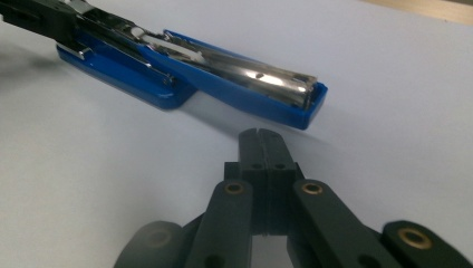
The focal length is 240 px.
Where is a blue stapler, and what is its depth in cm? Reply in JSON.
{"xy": [163, 65], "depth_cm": 15.0}
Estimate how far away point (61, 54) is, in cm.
19.2
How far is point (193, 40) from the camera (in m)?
0.151
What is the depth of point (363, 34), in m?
0.209
